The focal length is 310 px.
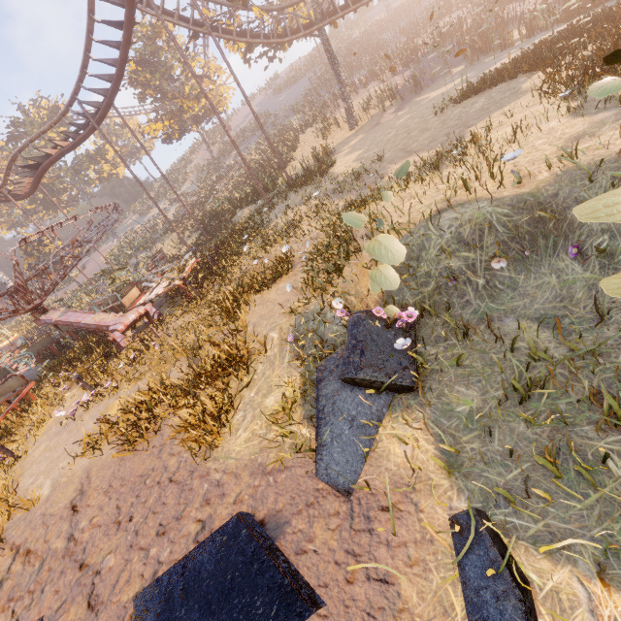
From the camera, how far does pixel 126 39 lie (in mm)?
14203

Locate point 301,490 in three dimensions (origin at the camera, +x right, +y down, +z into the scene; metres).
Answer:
(-0.10, 1.91, 3.29)

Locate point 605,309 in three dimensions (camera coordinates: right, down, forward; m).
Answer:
(3.01, -0.01, 3.16)

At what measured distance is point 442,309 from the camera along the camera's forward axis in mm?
4512

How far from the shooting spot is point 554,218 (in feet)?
12.0

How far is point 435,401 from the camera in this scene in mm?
3354

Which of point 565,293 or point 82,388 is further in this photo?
point 82,388

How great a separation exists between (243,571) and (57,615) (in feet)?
8.71

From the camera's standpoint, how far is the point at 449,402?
3.26 metres

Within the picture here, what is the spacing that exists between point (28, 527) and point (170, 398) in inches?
102

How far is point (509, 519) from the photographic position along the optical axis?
2.27 metres

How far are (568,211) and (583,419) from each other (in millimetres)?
2374

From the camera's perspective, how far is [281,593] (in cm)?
260

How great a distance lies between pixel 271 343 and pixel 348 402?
234cm

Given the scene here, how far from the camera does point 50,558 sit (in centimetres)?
424

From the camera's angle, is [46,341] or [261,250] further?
[46,341]

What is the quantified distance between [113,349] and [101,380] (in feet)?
5.39

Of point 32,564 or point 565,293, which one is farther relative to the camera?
point 32,564

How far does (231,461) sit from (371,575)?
2.31 m

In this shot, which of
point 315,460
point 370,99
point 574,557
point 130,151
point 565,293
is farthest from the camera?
point 130,151

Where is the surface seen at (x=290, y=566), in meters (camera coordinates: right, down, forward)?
(-0.17, 2.24, 2.72)

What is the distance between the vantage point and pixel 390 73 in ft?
93.4

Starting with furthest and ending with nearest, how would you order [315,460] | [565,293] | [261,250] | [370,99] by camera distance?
[370,99], [261,250], [565,293], [315,460]
